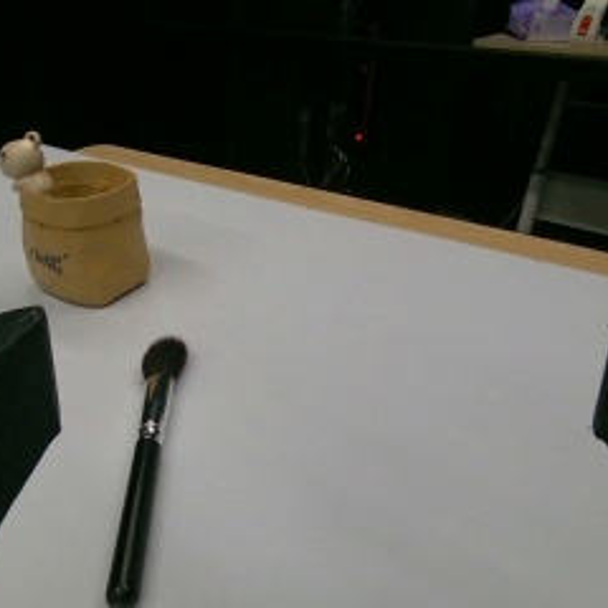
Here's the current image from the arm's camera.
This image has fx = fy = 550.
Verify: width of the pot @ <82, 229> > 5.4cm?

Yes

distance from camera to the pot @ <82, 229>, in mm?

334mm

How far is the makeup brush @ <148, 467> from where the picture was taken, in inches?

9in

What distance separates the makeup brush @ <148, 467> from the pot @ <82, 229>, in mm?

166mm

